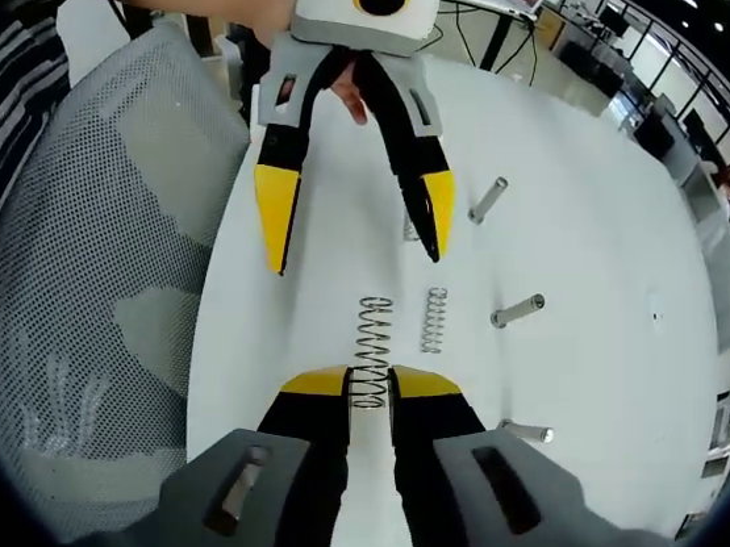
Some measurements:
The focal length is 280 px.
- Is the spot at (442, 83) in excess of 20 centimetres from the lens? Format: JSON
- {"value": true}
- Work out how far the loose spring located at (434, 317) is from the camera's viewpoint. (in centimetres) Format: JSON
- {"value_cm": 22.6}
- What is the depth value of the spot at (539, 300)? (in centimetres) Format: JSON
- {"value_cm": 17.9}
- What's the camera's distance to the spot at (163, 424)? (in centimetres) Format: JSON
- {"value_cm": 16.8}
- Let me know the depth of the spot at (533, 65). (in centimetres) Format: JSON
- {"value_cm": 214.9}
- What distance separates the spot at (200, 211) from the camera? (in centimetres) Format: JSON
- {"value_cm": 23.5}
- depth check: the spot at (535, 268) beyond the spot at (322, 335)? Format: JSON
- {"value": true}
